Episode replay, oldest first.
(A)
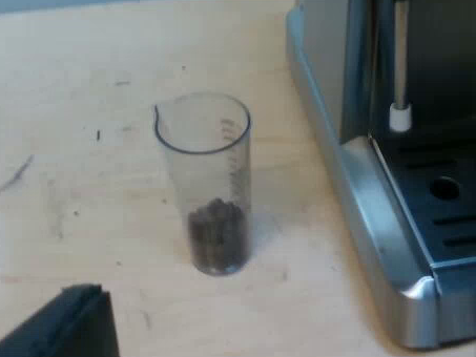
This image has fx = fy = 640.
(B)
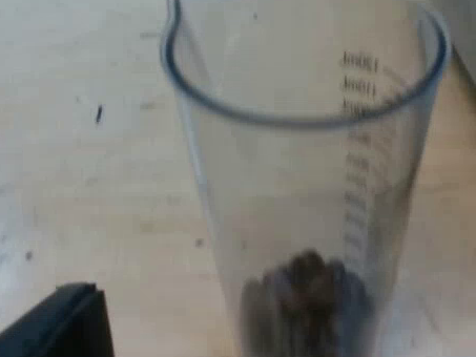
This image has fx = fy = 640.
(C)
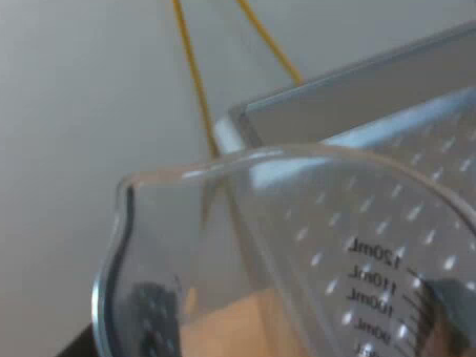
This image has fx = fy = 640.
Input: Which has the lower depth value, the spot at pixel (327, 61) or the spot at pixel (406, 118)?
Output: The spot at pixel (406, 118) is closer to the camera.
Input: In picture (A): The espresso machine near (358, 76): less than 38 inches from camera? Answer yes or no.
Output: Yes
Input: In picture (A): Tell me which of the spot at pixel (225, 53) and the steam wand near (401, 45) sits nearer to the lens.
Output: Should be the steam wand near (401, 45).
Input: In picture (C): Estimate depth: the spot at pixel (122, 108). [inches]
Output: Roughly 38.7 inches from the viewpoint.
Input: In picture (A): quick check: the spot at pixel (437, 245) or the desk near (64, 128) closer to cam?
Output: The spot at pixel (437, 245) is closer.
